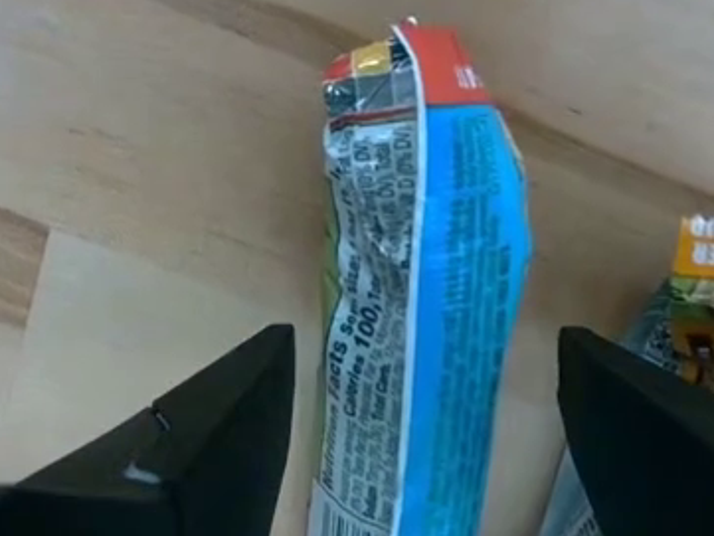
- What depth does the camera see the surface at (147, 68) at?
A. 10.6 cm
B. 16.5 cm
C. 40.0 cm
D. 25.7 cm
- A. 10.6 cm
- What depth does the camera see the surface at (95, 234) at?
A. 11.6 cm
B. 5.5 cm
- A. 11.6 cm
- What depth does the camera see the surface at (230, 230) at?
A. 22.1 cm
B. 42.2 cm
C. 11.5 cm
- C. 11.5 cm
